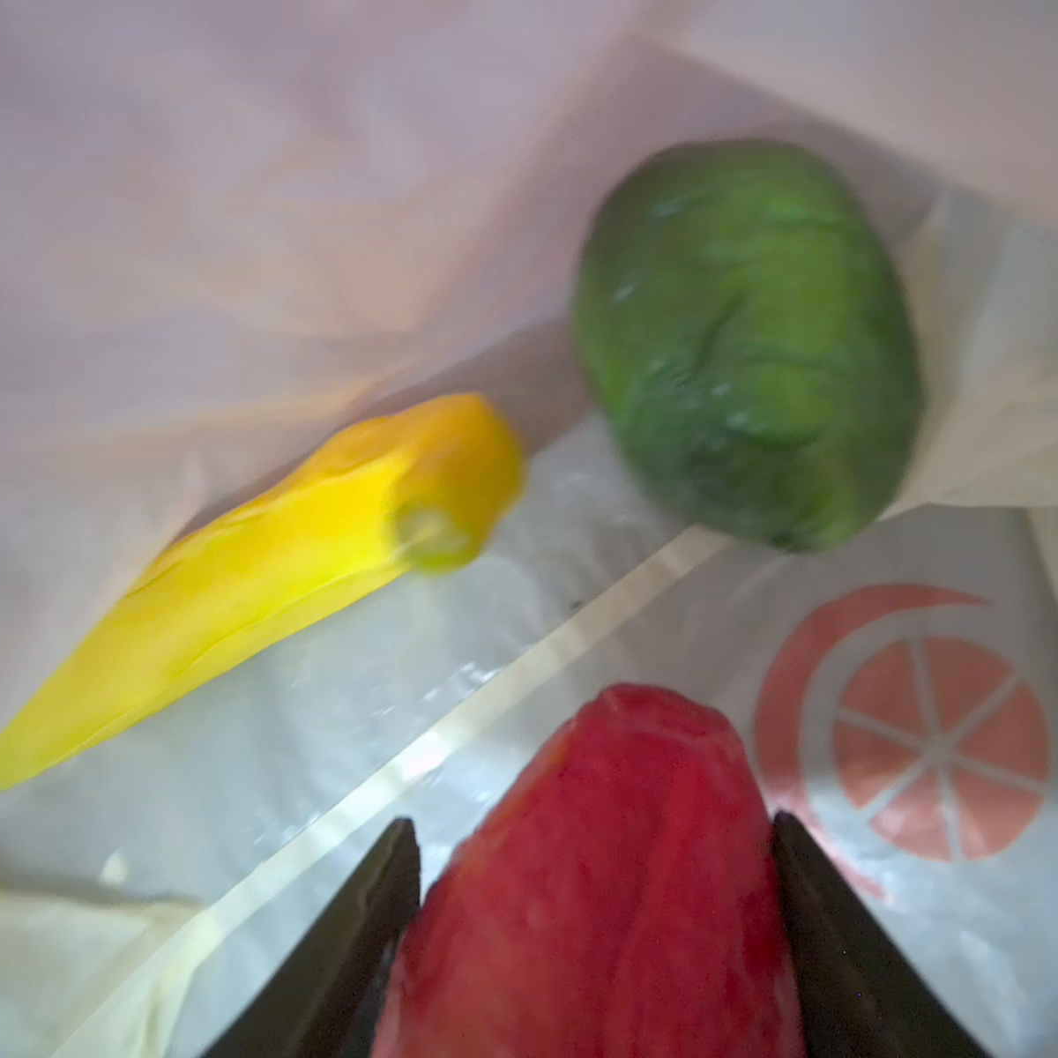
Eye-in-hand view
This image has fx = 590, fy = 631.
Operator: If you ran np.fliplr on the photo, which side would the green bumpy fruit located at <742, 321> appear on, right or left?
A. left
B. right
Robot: A
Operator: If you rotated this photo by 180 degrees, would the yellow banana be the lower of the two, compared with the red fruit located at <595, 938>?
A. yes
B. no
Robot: A
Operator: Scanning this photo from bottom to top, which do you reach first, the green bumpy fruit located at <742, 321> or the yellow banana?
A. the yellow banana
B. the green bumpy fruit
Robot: A
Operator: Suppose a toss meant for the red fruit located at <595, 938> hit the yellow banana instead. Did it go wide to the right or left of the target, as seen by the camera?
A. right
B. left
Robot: B
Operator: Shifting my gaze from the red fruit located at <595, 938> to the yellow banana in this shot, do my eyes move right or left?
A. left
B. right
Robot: A
